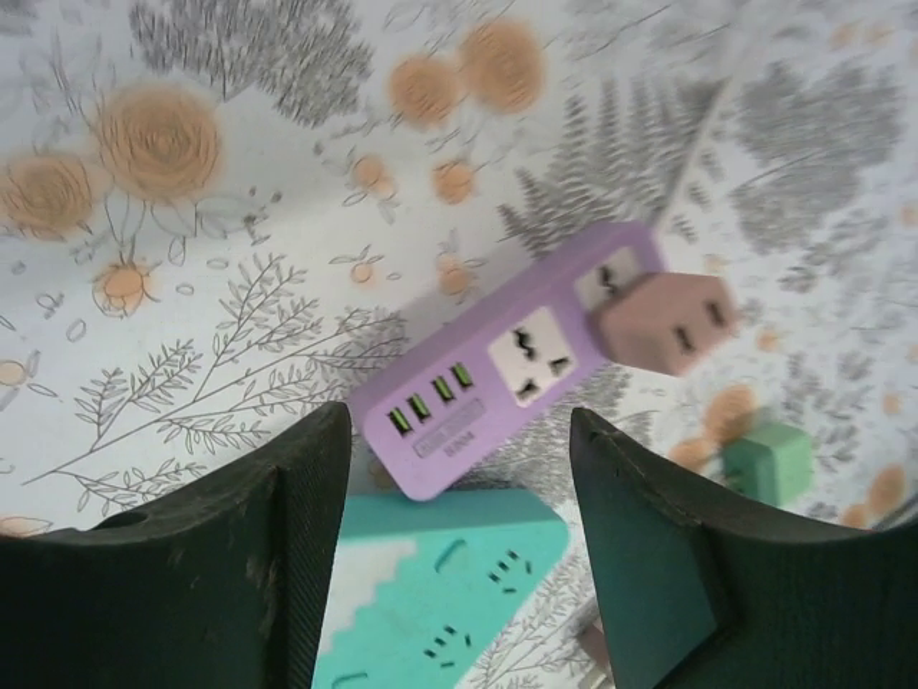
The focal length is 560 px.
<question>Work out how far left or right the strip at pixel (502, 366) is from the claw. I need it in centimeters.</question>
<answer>1.9 centimeters to the right</answer>
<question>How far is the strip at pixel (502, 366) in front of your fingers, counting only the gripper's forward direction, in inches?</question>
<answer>2.6 inches</answer>
